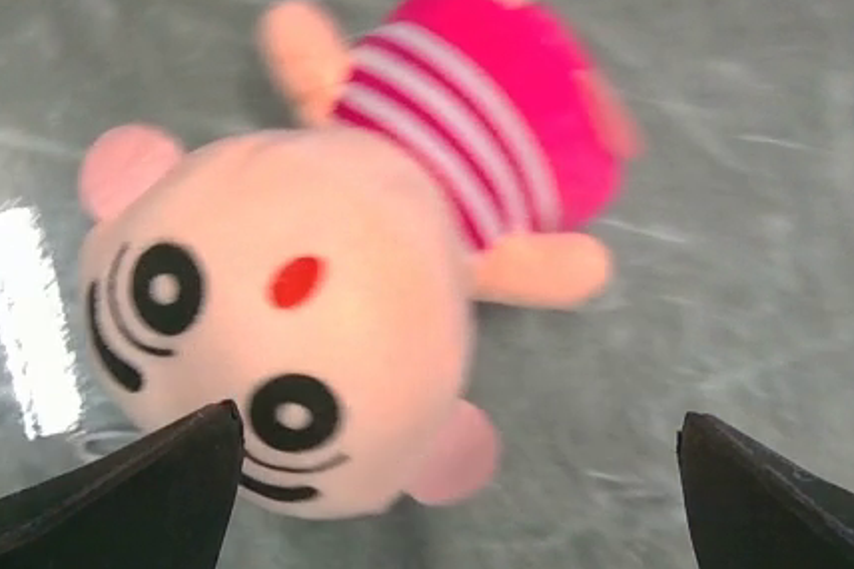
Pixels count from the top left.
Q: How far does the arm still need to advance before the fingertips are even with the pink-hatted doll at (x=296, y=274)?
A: 4.5 centimetres
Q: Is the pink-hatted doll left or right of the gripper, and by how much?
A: left by 4.0 centimetres
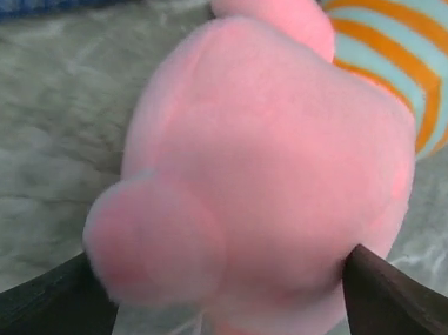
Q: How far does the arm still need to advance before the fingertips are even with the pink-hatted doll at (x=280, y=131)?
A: 1.0 centimetres
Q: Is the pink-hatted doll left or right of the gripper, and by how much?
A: right by 1.4 centimetres
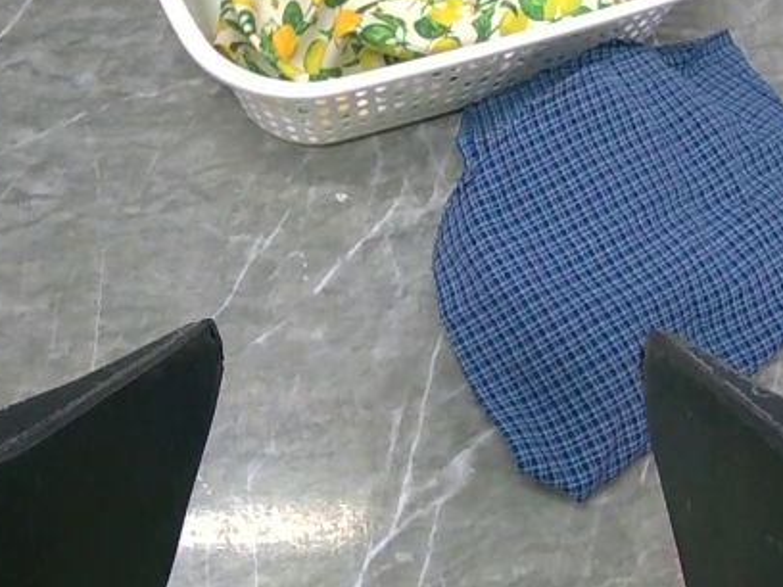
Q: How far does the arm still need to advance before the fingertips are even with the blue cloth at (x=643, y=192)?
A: 22.6 centimetres
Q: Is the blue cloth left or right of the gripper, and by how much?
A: right by 11.0 centimetres
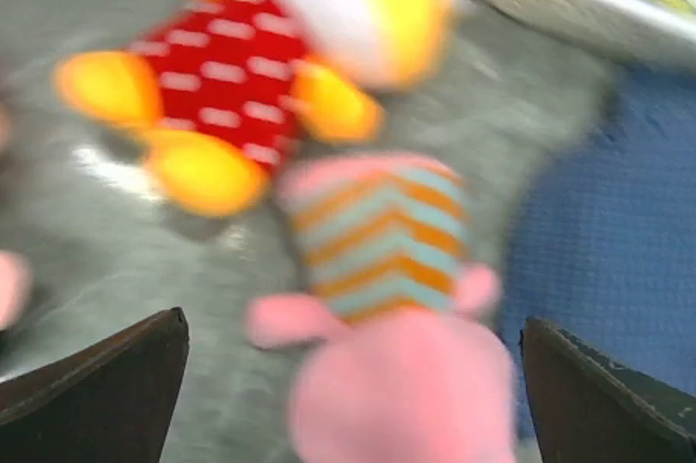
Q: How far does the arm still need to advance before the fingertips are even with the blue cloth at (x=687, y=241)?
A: 15.4 centimetres
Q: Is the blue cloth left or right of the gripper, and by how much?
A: right by 18.9 centimetres
